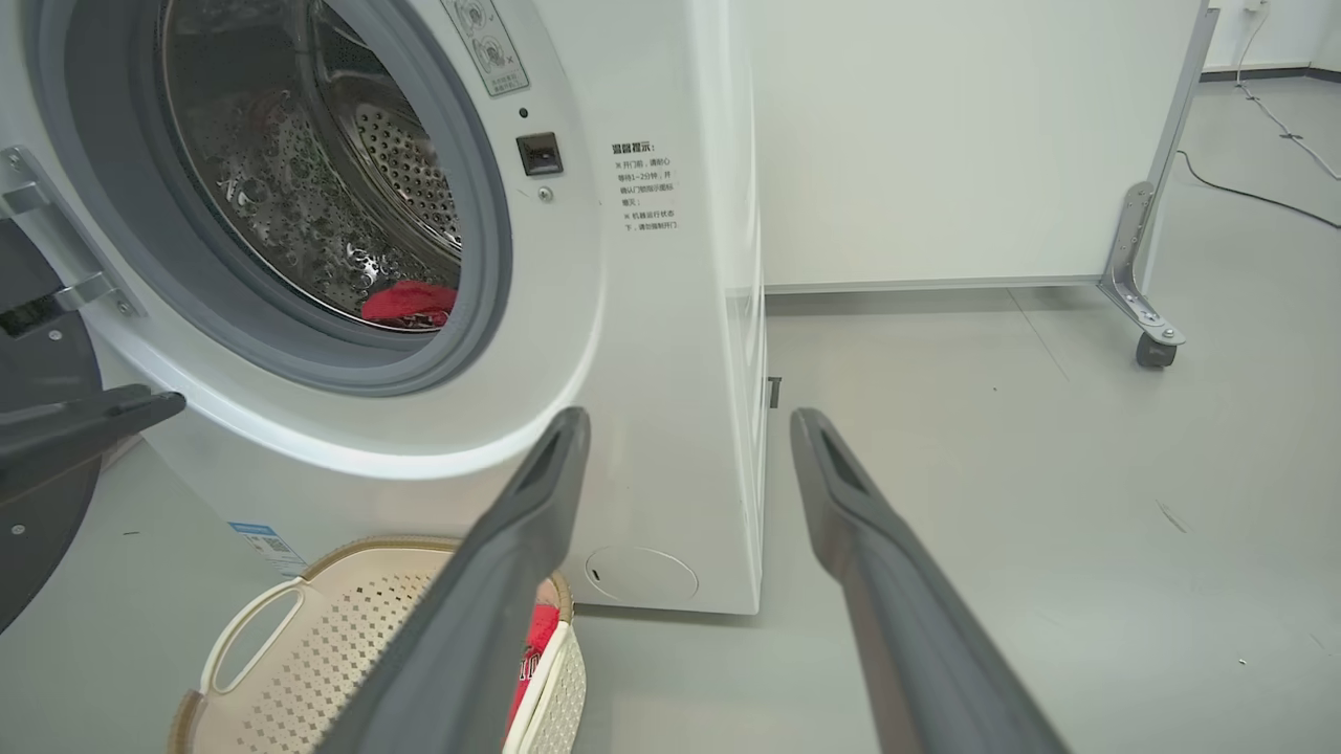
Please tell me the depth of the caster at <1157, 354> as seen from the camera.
Around 0.696 meters.
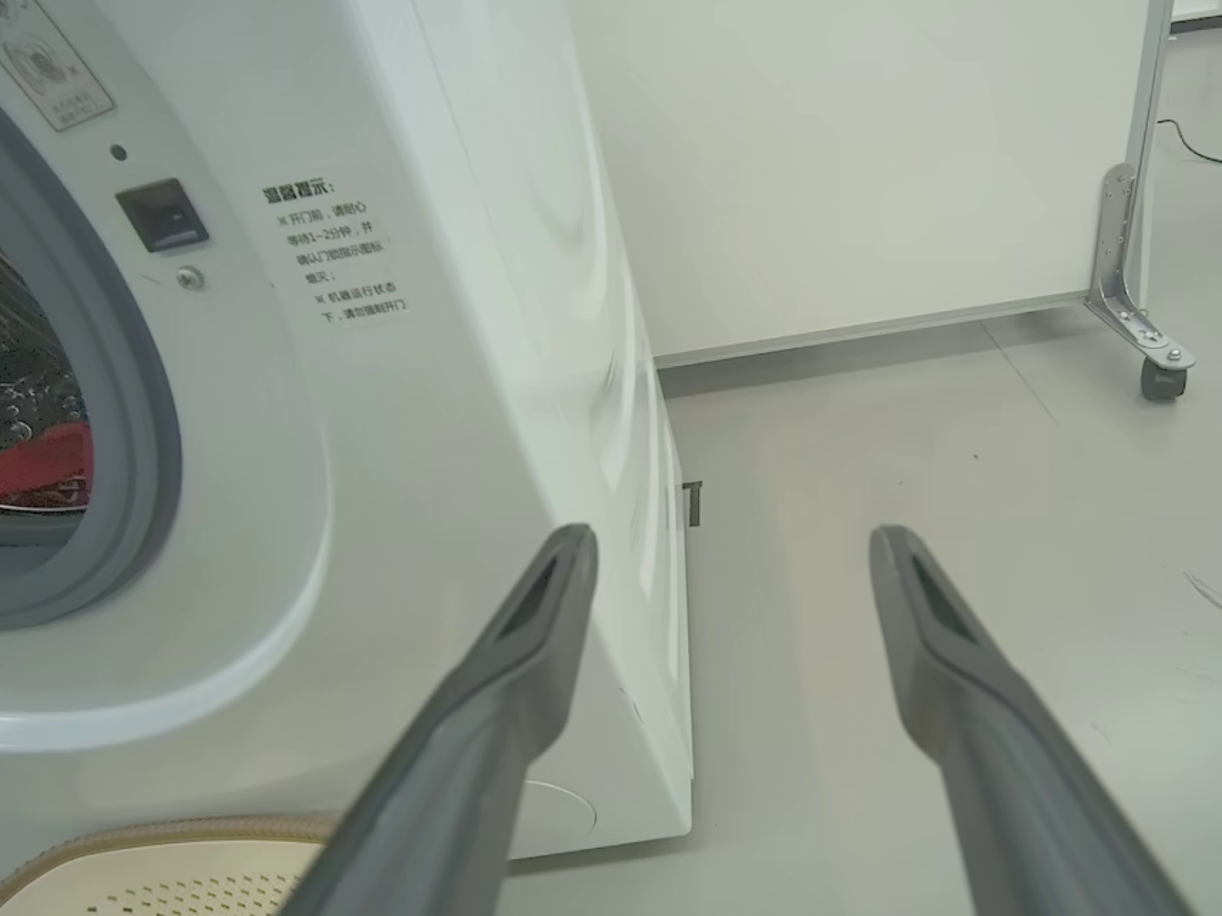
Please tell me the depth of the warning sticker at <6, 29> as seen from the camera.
Around 0.184 meters.
